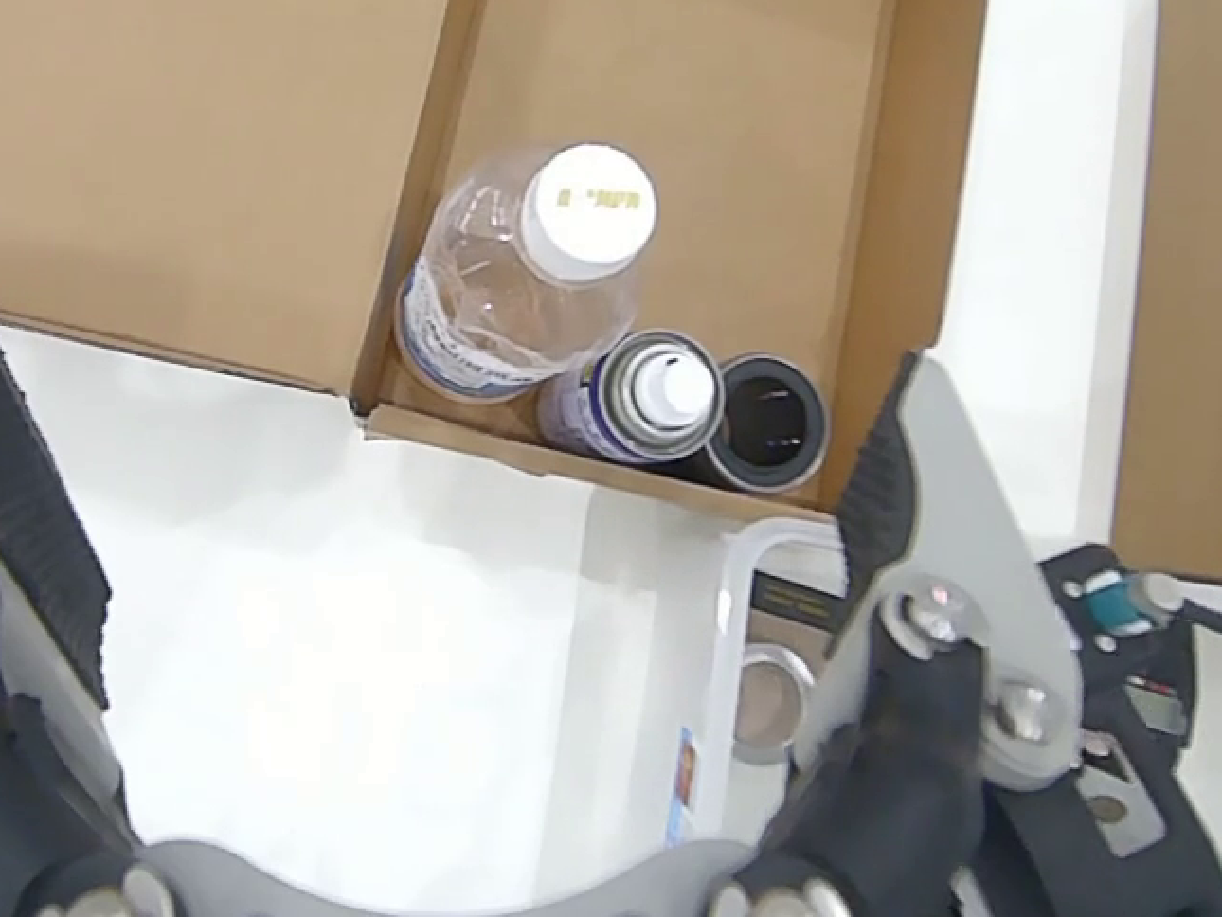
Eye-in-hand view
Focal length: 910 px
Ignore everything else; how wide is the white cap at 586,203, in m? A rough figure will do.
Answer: My estimate is 0.03 m.
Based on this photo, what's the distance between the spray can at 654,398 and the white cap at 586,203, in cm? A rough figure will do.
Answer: Around 11 cm.
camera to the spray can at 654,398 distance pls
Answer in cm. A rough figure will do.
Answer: The depth is 30 cm.
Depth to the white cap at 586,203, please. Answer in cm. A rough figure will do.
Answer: Roughly 21 cm from the viewpoint.
